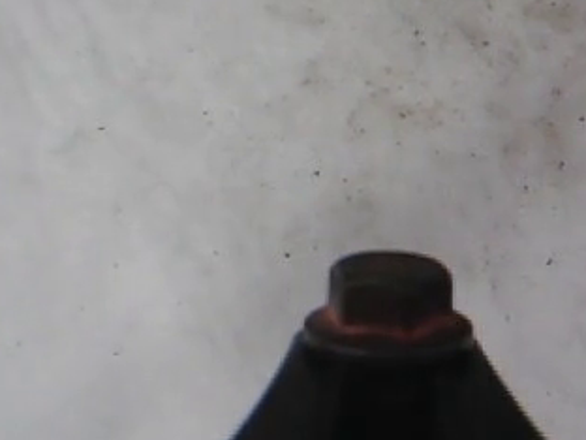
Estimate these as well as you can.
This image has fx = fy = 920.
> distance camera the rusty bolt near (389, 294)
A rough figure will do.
about 10 centimeters
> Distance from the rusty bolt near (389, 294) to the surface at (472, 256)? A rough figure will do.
about 16 centimeters
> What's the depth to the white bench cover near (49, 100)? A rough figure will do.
about 27 centimeters
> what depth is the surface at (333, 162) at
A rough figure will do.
about 26 centimeters
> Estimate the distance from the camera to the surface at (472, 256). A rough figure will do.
about 26 centimeters
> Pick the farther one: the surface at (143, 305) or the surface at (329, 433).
the surface at (143, 305)
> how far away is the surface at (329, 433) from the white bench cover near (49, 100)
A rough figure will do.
about 20 centimeters
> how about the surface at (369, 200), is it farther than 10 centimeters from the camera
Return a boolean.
true
